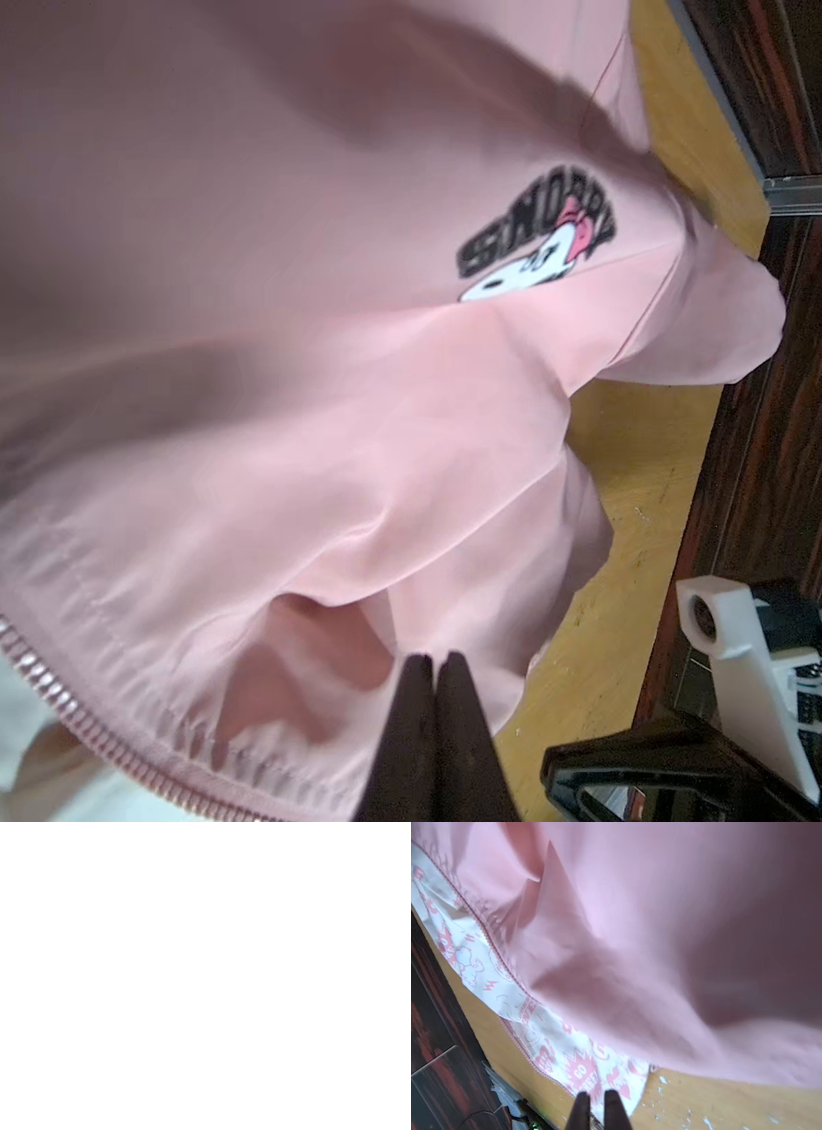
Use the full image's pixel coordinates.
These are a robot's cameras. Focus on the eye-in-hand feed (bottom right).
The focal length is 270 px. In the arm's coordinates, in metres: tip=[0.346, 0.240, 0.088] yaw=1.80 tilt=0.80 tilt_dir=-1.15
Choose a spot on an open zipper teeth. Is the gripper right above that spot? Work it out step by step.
Open zipper teeth: pixel (489, 935)
Where the gripper would land: (699, 987)
Error right in the image ≈ -0.136 m
Error up in the image ≈ -0.010 m, ignoring height (the point only appears above the landing spot because of the viewpoint)
Image right, in the arm's axes = (cos(yaw), sin(yaw)) = (cos(1.80), sin(1.80)) = (-0.227, 0.974)
Image up, in the arm's axes = (-sin(yaw), cos(yaw)) = (-0.974, -0.227)
Move = error right · image right + error up · image up = -0.136 · (-0.227, 0.974) + (-0.010) · (-0.974, -0.227) = (0.041, -0.130) m
New position = tip + move = (0.346, 0.240) + (0.041, -0.130) = (0.387, 0.110) m
Distance to move = √(0.041² + (-0.130)²) = 0.136 m
Lined up (within 0.02 m)? 0.136 ≥ 0.02, so no
